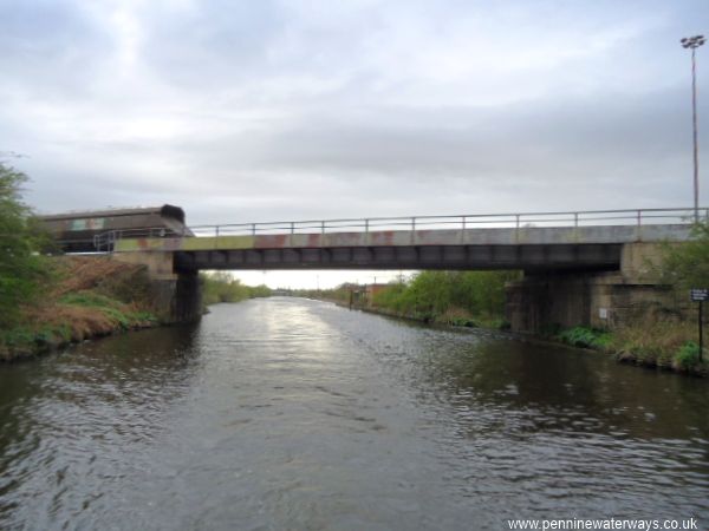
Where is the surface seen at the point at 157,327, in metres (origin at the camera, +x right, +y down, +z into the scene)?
(-13.28, 4.19, 37.34)

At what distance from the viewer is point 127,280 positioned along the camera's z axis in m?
38.4

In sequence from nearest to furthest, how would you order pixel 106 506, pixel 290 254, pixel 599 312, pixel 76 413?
pixel 106 506
pixel 76 413
pixel 599 312
pixel 290 254

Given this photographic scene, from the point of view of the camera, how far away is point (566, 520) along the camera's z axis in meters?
7.38

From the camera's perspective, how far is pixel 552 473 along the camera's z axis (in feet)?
30.1

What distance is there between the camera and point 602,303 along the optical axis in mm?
29531

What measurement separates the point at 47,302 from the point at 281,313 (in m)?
46.7

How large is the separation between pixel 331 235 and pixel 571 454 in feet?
85.8

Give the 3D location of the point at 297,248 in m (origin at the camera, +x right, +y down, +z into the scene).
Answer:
(-3.75, -1.12, 36.22)

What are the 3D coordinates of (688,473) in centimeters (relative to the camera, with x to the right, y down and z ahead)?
(554, 346, 919)

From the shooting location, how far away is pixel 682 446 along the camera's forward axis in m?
10.7

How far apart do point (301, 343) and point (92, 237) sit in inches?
973

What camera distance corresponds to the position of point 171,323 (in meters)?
40.9

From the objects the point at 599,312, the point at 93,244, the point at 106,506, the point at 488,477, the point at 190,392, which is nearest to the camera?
the point at 106,506

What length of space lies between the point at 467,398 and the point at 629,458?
5670 millimetres

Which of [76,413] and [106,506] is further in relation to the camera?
[76,413]

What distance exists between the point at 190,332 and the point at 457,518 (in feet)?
98.9

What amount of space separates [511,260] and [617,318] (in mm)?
6559

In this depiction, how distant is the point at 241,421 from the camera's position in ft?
39.3

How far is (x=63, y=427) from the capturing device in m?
11.2

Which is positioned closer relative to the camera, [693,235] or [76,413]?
[76,413]

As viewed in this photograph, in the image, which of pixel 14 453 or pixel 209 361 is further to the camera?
pixel 209 361

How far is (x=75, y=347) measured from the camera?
24031mm
